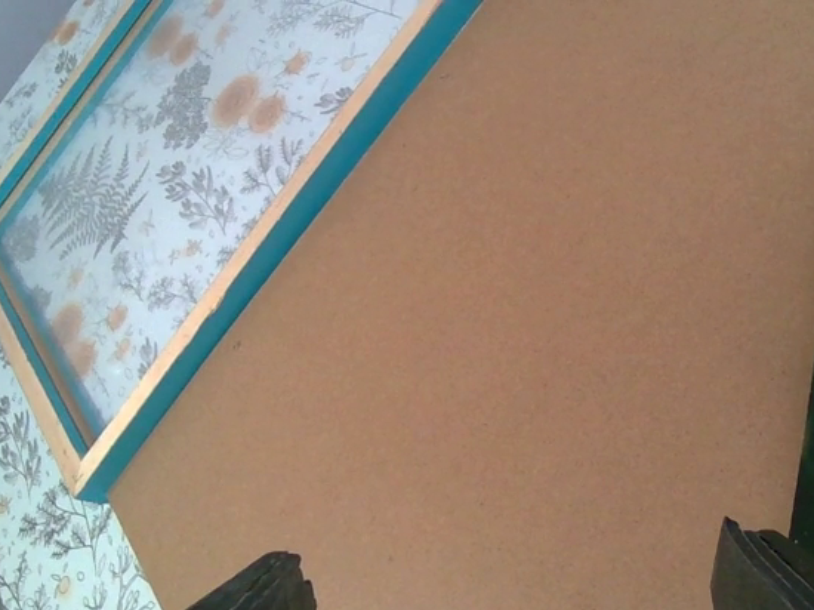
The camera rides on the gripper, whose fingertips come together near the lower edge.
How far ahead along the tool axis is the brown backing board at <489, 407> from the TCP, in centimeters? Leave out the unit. 15.3
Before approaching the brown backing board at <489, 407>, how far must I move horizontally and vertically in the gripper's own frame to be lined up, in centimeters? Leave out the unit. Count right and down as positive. (-1.0, 5.6)
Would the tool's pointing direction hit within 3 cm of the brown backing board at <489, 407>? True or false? false
